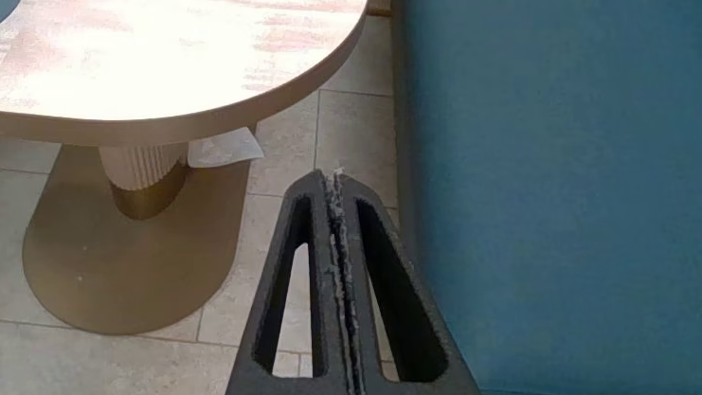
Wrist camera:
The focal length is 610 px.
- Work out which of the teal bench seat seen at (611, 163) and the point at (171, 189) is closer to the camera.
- The closer one is the teal bench seat seen at (611, 163).
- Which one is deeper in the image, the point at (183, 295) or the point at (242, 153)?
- The point at (242, 153), I'd say.
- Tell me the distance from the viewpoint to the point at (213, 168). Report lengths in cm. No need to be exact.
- Roughly 114 cm.
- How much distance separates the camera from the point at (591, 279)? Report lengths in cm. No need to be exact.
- It's 62 cm away.
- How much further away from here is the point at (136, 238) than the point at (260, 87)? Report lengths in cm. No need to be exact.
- Something like 71 cm.
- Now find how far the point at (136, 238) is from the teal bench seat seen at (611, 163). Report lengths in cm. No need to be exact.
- Best guess: 73 cm.
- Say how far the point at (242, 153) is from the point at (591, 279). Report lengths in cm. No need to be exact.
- roughly 71 cm
